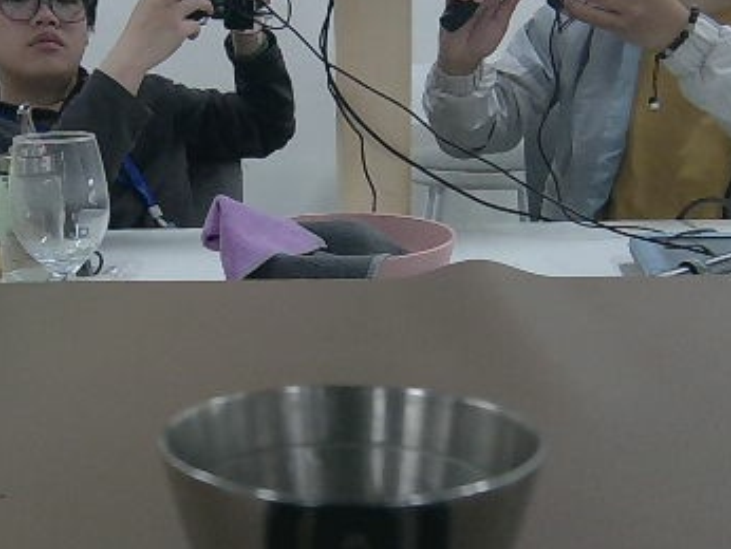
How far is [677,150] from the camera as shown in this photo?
1454 millimetres

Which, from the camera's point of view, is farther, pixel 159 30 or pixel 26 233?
pixel 159 30

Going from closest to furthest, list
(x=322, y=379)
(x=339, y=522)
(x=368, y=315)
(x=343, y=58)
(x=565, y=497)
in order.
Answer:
(x=339, y=522)
(x=565, y=497)
(x=322, y=379)
(x=368, y=315)
(x=343, y=58)

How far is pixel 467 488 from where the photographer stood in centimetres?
12.7

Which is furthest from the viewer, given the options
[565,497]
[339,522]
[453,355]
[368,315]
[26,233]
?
[26,233]

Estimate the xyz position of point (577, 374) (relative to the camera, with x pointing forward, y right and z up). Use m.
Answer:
(0.487, 0.102, -0.048)

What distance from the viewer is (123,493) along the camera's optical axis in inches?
14.34

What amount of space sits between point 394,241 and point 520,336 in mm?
342

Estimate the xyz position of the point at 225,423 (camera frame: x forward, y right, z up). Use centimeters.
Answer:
(13.2, -1.9, -2.0)

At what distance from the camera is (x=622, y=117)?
1.492 metres

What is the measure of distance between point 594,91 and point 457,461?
1442 mm

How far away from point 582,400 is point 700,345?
0.345 feet

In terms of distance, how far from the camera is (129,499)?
0.361 m

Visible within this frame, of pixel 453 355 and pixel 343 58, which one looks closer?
pixel 453 355

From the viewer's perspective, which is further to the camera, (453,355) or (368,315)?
(368,315)

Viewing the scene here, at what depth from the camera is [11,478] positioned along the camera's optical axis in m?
0.375

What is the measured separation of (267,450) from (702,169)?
140.4 centimetres

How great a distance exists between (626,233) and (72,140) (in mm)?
750

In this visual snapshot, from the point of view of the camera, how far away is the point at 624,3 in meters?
1.251

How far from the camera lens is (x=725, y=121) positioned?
130.6cm

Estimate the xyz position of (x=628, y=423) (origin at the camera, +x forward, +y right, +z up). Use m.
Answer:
(0.431, 0.111, -0.063)

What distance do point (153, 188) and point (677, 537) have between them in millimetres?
1197

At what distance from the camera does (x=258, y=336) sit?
546 mm
